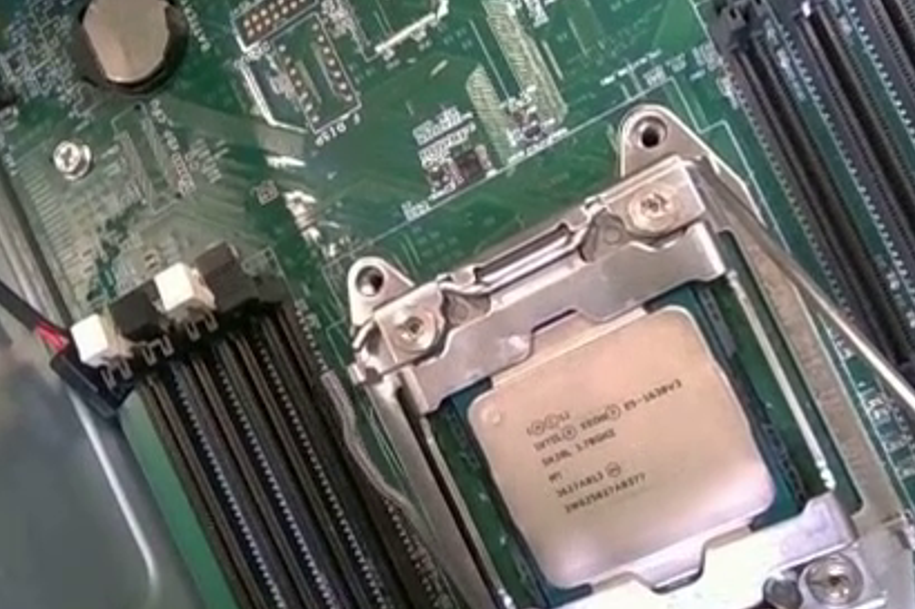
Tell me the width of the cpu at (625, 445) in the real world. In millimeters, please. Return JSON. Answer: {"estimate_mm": 43}
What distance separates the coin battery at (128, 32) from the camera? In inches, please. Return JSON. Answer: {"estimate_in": 6.8}
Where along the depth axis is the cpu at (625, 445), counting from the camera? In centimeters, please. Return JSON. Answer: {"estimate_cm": 15.1}
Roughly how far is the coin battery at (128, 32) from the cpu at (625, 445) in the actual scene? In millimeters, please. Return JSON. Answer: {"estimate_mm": 124}
